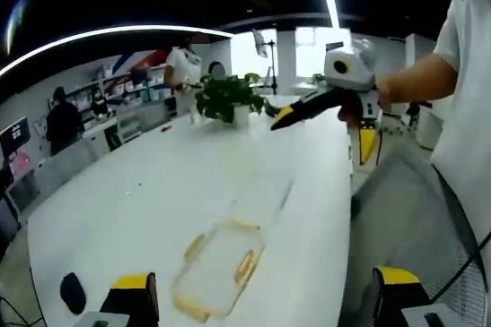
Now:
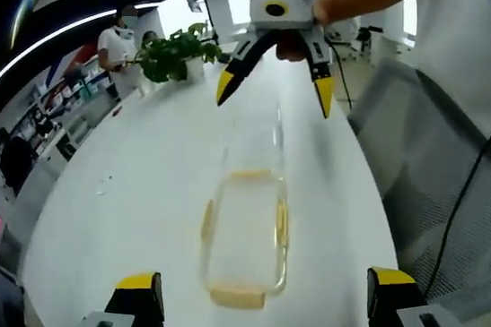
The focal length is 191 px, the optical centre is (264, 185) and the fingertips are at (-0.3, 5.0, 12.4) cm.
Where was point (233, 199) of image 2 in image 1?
[222, 239]
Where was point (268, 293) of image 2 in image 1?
[215, 314]
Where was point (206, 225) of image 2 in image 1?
[192, 250]
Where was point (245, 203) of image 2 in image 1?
[228, 245]
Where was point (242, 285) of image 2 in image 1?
[198, 301]
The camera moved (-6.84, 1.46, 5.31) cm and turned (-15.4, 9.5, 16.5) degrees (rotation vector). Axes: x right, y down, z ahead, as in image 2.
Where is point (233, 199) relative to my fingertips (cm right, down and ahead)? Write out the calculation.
Match in image 1: (222, 239)
Lens distortion: small
Without the rotation = (222, 239) rotated by (15.4, -9.5, -16.5) degrees = (200, 202)
Disparity in x = 200 − 233 = -33 px
Pixels from centre = 200 − 264 = -64 px
Depth = (focal length × move right − pixels from centre × move ahead) ÷ disparity = (191 × (-6.84) − (-64) × 5.31) ÷ (-33) = (-1306.44 − (-339.84)) ÷ (-33) = -966.6 ÷ (-33) = 29.3 cm
Right of the camera = (x − centre x) × depth ÷ focal length = (233 − 264) × 29.3 ÷ 191 = -4.8 cm
Down from the camera = (y − centre y) × depth ÷ focal length = (199 − 185) × 29.3 ÷ 191 = 2.1 cm
Offset = (right, down, depth) − fingertips = (-4.8, 2.1, 29.3) − (-0.3, 5.0, 12.4) = (-4.5, -2.9, 16.9) cm
Between the fingers? no
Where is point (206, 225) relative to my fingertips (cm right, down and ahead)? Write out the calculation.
Match in image 1: (192, 250)
Lens distortion: too large to triangulate
Depth ≈ 24.3 cm
Right of the camera ≈ -7.7 cm
Down from the camera ≈ 5.3 cm
Offset = (right, down, depth) − fingertips = (-7.7, 5.3, 24.3) − (-0.3, 5.0, 12.4) = (-7.4, 0.3, 11.9) cm
Between the fingers? no
